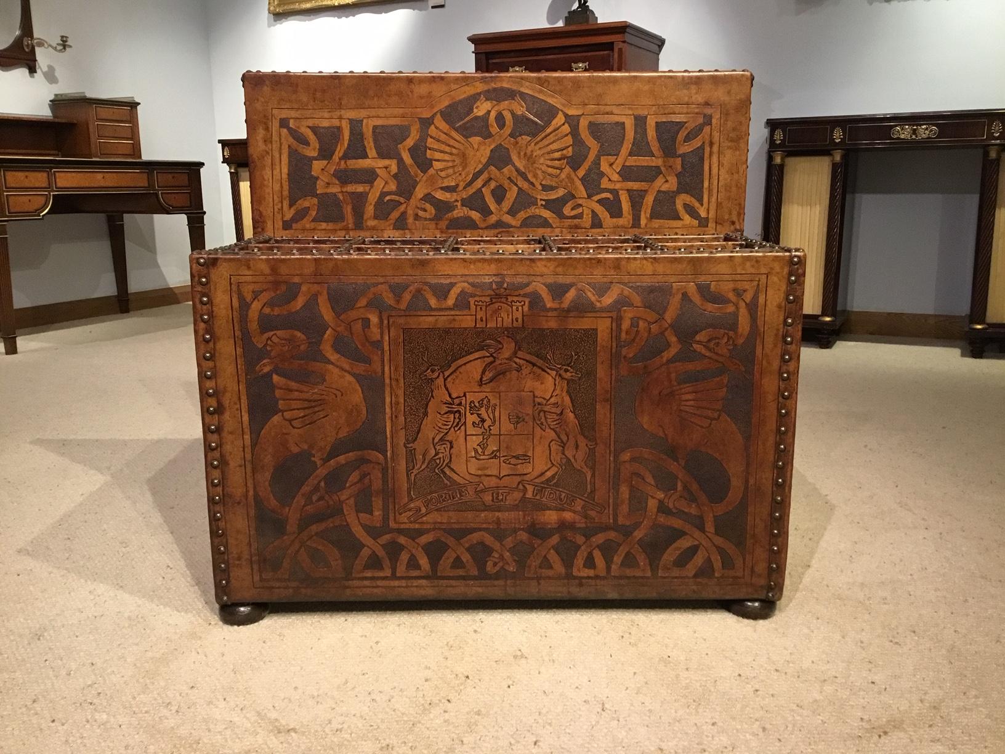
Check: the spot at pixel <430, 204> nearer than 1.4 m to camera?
nope

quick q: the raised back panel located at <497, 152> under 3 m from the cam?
yep

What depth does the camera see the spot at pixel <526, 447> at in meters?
2.06 m

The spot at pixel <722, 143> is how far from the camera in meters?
2.24 m

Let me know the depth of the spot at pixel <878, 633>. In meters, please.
2.08 m

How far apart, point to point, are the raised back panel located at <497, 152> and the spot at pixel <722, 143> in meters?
0.40 m

